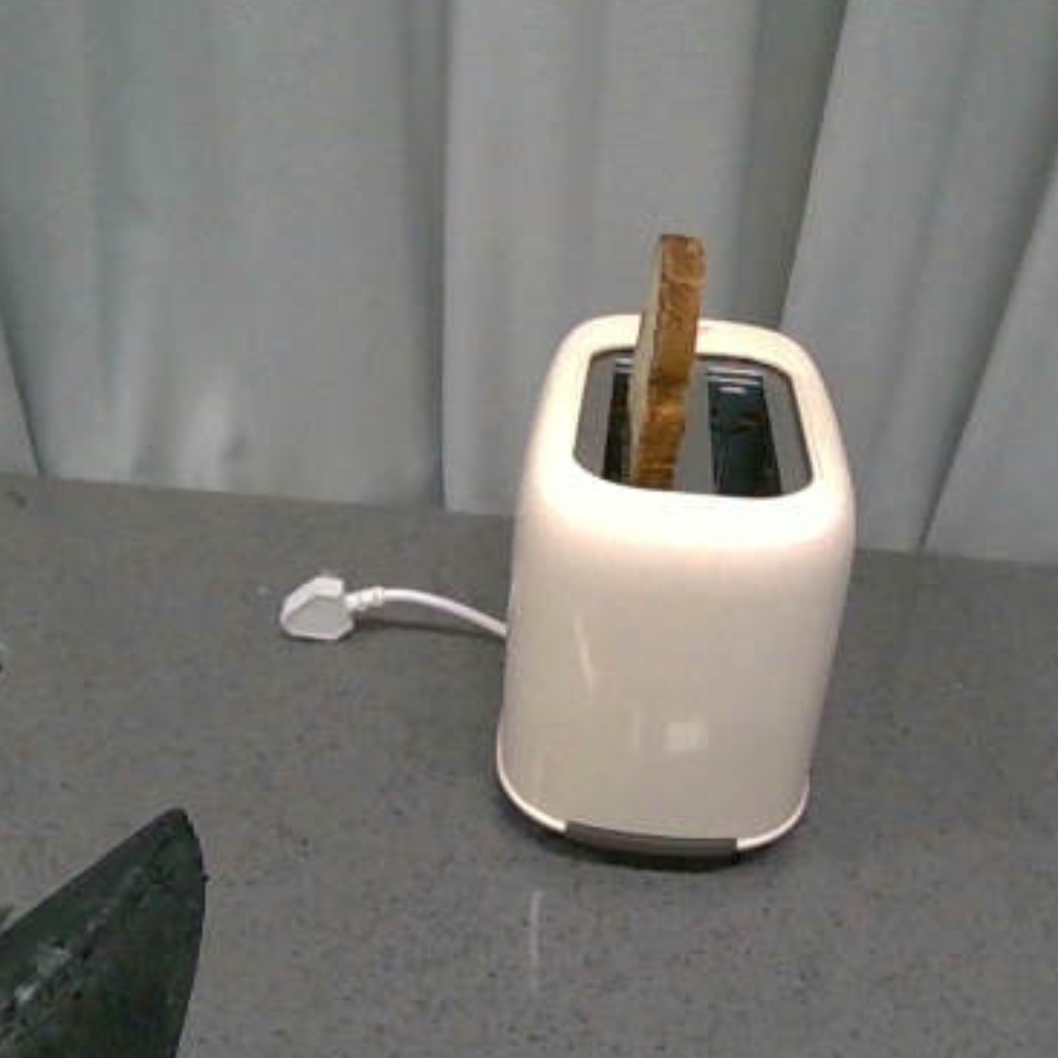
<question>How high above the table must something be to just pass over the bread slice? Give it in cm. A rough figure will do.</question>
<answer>24</answer>
